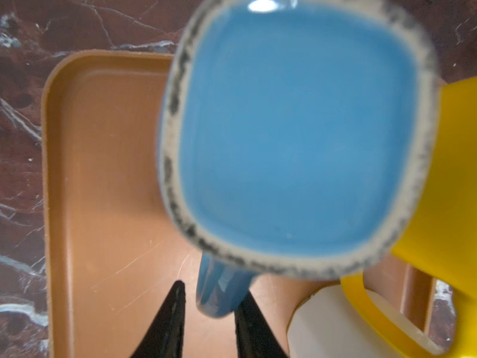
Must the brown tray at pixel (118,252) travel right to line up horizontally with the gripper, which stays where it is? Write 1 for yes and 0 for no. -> 1
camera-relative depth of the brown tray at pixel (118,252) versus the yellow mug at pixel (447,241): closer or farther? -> Farther.
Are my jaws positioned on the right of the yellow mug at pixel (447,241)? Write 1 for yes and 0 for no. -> 0
